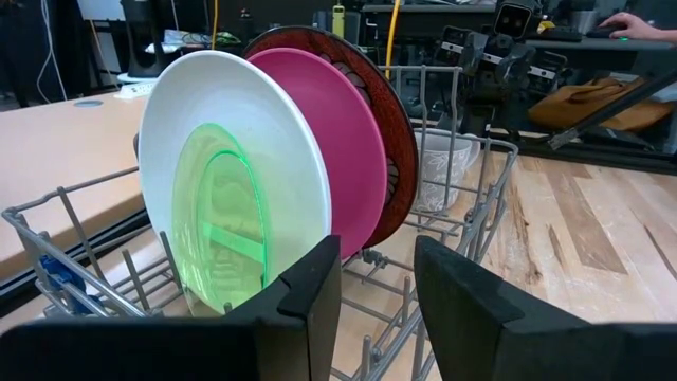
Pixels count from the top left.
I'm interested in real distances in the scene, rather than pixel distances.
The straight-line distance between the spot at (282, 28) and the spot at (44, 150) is 68.1cm.
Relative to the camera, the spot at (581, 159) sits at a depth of 66.4cm.
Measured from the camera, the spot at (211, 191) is 24.9cm away.
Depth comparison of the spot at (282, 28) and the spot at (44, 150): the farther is the spot at (44, 150).
